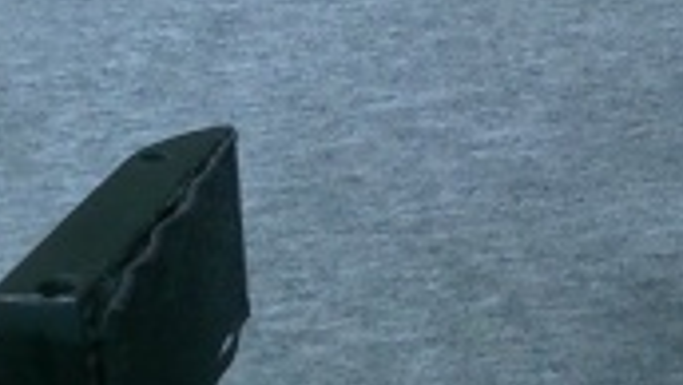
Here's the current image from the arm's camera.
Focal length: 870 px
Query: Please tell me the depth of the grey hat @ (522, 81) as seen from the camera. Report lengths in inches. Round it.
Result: about 6 inches
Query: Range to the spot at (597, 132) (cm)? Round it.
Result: about 14 centimetres
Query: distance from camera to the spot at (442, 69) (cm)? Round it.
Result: about 15 centimetres
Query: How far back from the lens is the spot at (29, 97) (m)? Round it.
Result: about 0.16 metres
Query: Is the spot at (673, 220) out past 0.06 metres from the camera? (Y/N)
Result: Y
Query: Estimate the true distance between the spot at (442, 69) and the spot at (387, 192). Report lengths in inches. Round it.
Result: about 1 inch
